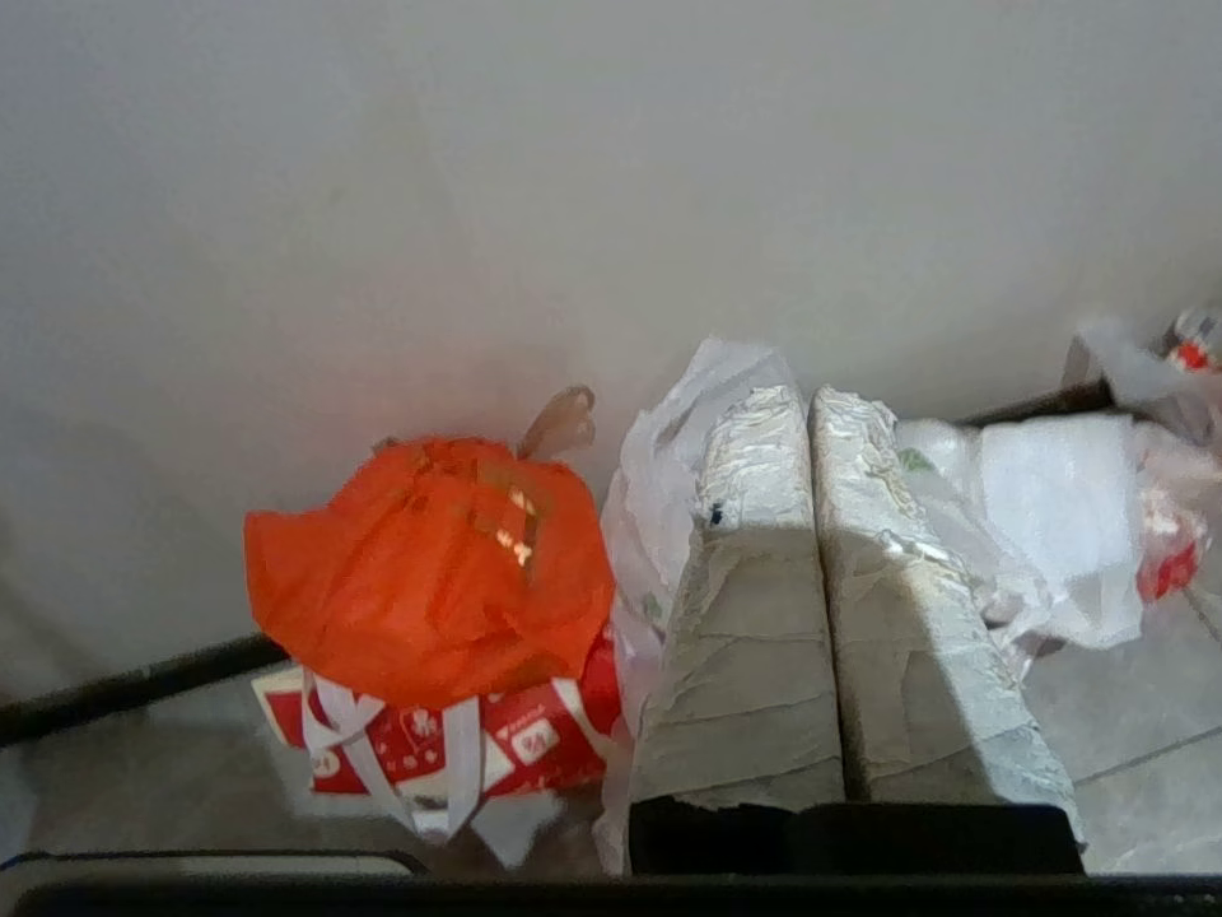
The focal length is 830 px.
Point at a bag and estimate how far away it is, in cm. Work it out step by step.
Pixel: (432, 587)
Endpoints: (254, 611), (597, 526)
Apparent size = sqrt((597 - 254)^2 + (611 - 526)^2) = 353 px
Actual size: about 23.1 cm
Distance = focal length * actual size / apparent size = 830 * 23.1 / 353 = 54.3 cm
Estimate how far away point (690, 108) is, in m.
0.53
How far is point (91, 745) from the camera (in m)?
0.79
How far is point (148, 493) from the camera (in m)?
0.63
